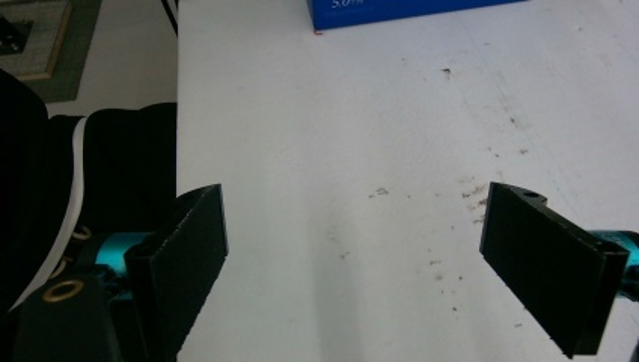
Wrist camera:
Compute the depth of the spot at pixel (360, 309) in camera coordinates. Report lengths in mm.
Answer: 221 mm
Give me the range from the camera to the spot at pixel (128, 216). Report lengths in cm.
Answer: 34.8 cm
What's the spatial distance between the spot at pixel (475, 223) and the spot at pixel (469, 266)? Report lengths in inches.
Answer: 1.3 in
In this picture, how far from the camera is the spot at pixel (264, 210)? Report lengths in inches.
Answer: 10.0 in
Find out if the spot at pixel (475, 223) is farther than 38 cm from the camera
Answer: no
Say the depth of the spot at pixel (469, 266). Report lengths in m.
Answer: 0.230 m
